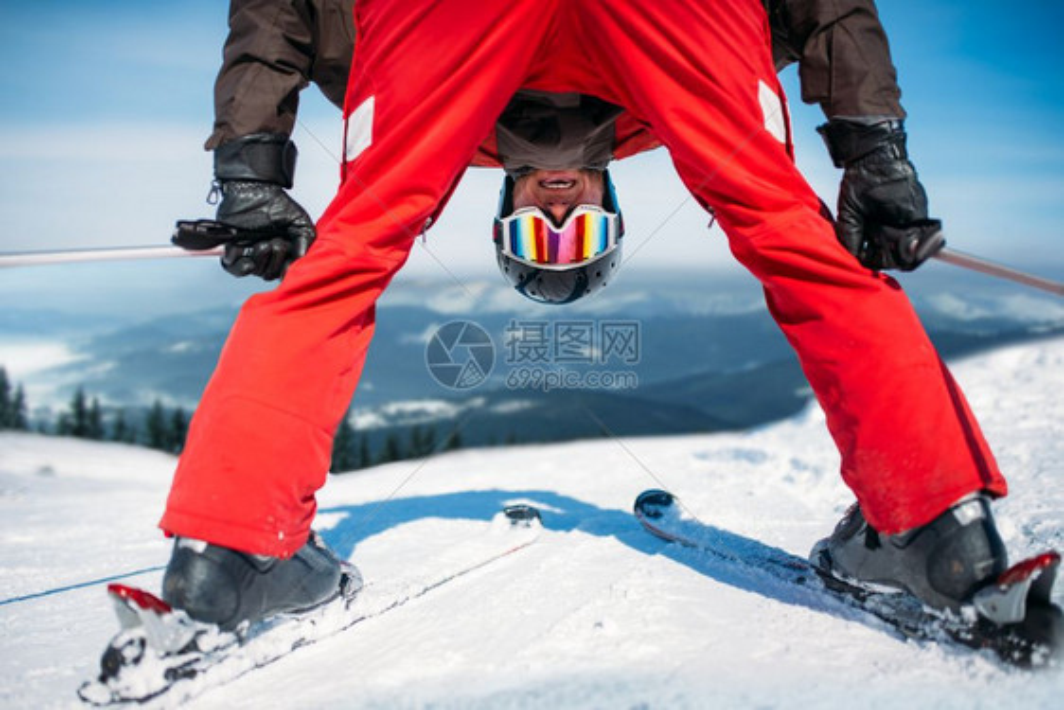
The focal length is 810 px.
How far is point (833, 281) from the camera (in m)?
1.125
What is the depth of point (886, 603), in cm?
118.5
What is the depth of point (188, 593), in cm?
99.8
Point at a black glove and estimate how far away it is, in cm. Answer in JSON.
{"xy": [881, 195], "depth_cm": 119.6}
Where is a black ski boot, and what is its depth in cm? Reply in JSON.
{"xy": [250, 582], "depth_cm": 105.6}
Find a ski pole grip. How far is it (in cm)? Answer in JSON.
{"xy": [201, 235], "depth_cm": 118.9}
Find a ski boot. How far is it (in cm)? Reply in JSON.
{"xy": [919, 555], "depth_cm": 107.7}
